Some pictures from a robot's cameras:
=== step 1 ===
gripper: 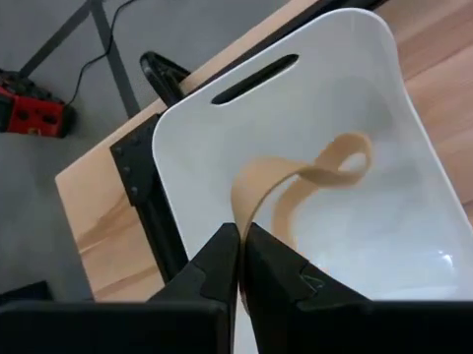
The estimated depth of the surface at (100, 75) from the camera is five feet.
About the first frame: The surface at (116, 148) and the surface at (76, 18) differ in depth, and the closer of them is the surface at (116, 148).
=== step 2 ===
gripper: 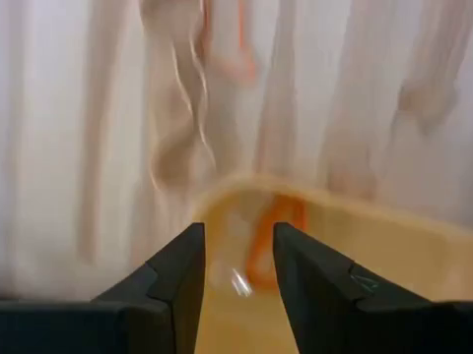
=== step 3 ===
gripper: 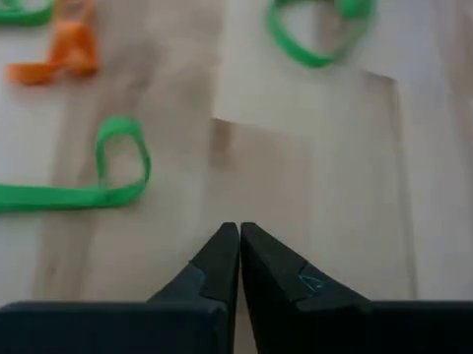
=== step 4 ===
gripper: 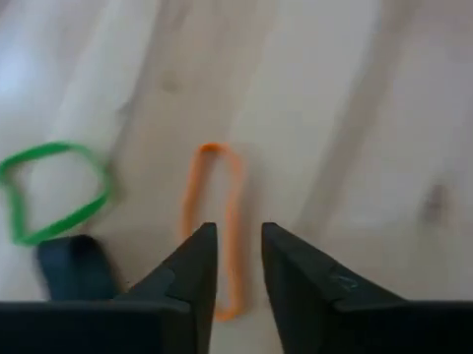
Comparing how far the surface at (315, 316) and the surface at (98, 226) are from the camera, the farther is the surface at (98, 226).
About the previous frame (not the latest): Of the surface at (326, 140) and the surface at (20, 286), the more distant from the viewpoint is the surface at (326, 140).
